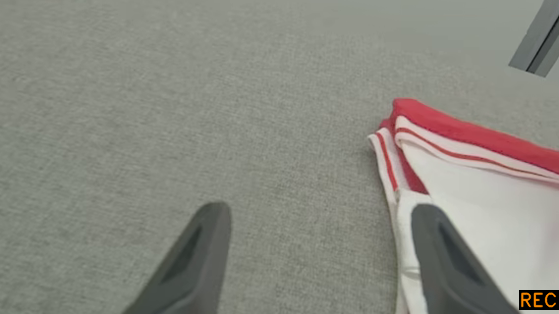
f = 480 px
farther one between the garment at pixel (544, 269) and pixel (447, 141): pixel (447, 141)
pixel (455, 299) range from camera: 75 millimetres
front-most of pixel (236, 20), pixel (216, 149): pixel (216, 149)
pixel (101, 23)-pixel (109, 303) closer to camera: pixel (109, 303)
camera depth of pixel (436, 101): 312 millimetres
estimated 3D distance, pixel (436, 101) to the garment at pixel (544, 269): 144 millimetres
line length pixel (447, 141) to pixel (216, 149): 120 millimetres
